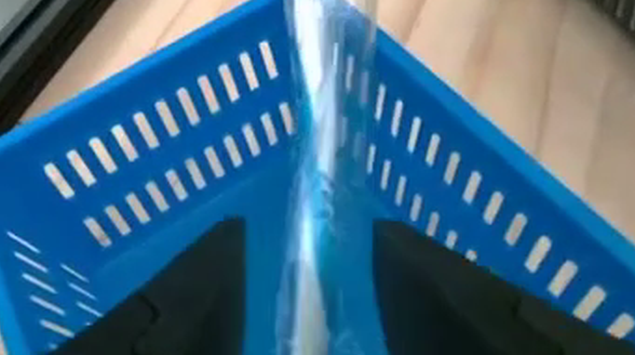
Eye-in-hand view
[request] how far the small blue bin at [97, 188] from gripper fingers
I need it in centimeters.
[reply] Looks like 9.0cm.
